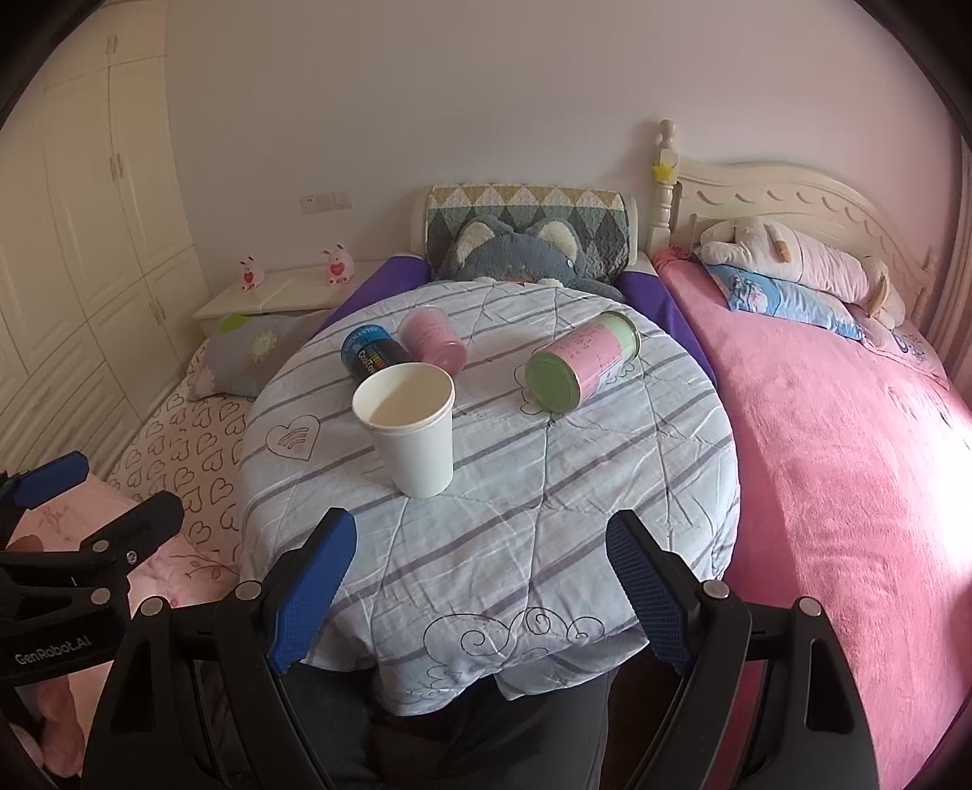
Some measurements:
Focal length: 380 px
<question>Would the white paper cup @ (403, 404) be too wide for fingers opened to 0.089 m?</question>
<answer>no</answer>
<question>On screen, must the grey plush toy move down or up to reach the white paper cup @ (403, 404)?</question>
<answer>down</answer>
<question>Taking the grey plush toy as the reference, is the pink cup @ (426, 333) farther or closer from the camera's point of view?</question>
<answer>closer</answer>
<question>Judging by depth from the camera, is the white paper cup @ (403, 404) farther or closer than the grey plush toy?</question>
<answer>closer</answer>
